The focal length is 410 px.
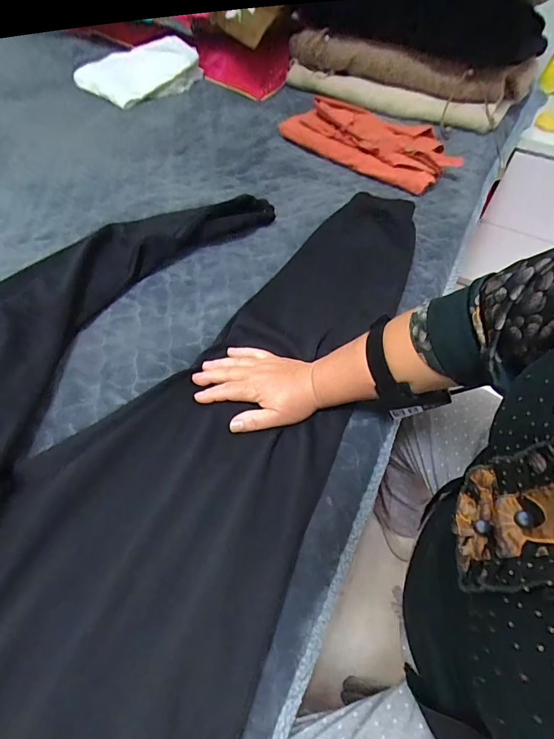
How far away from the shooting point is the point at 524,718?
0.528 ft

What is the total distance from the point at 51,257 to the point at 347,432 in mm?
477

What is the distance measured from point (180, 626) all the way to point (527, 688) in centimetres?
25.6

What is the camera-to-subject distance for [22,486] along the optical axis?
379mm

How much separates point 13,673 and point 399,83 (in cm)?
122.9

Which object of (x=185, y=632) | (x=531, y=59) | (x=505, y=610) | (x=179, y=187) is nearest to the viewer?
(x=505, y=610)

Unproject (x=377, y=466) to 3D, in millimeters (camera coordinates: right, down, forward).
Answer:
(113, 109, 458)

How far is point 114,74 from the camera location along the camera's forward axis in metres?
0.897

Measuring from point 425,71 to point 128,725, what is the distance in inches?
47.30

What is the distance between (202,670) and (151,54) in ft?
3.932

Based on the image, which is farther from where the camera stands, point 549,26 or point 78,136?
point 549,26

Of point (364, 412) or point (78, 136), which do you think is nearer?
point (364, 412)

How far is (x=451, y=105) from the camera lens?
3.001 ft

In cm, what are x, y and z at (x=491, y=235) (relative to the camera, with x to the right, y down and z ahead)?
(61.5, -38.5, 117.0)

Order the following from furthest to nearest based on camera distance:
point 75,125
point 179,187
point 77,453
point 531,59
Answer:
point 531,59 > point 75,125 > point 179,187 > point 77,453

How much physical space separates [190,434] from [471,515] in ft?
0.947

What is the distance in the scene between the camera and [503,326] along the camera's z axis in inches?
12.04

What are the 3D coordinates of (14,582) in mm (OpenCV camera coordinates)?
(-211, 171, 328)

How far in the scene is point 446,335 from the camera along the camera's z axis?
35.4 cm

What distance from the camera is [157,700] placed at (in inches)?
11.65

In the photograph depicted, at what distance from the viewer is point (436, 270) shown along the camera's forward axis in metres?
0.651

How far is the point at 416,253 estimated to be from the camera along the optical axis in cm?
64.4
